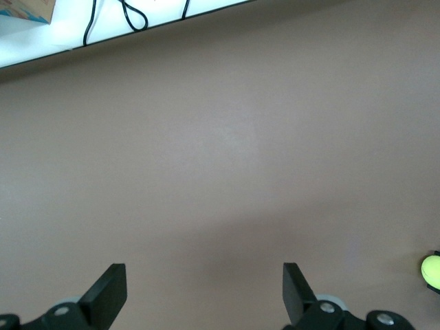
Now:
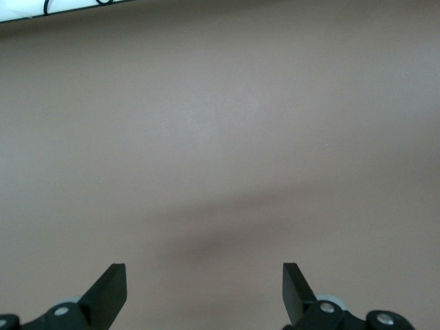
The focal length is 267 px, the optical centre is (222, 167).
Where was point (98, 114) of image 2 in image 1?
[135, 136]
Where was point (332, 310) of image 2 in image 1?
on the gripper
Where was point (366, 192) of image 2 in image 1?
[424, 204]
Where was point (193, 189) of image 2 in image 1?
[234, 208]
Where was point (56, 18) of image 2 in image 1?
[95, 47]
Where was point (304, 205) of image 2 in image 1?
[355, 221]
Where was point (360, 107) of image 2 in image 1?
[408, 112]
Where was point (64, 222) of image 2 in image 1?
[103, 248]
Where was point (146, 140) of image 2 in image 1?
[184, 160]
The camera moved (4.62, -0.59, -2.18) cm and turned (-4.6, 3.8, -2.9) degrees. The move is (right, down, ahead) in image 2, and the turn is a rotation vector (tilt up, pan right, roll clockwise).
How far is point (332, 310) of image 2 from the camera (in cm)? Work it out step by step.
Match in image 1: it moves with the camera, so can't triangulate
Depth by eye ≈ 10.2 cm
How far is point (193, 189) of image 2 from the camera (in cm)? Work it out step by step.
Match in image 1: (234, 208)
Lens distortion: small
Without the rotation = (234, 208) rotated by (4.6, -3.8, 2.9) degrees = (215, 186)
Disparity in x = 215 - 193 = 22 px
Pixels from centre = 215 - 222 = -7 px
Depth = (focal length * move right - pixels from centre * move ahead) / disparity = (267 * 4.62 - (-7) * (-2.18)) / 22 = (1233.54 - 15.26) / 22 = 1218.28 / 22 = 55.4 cm
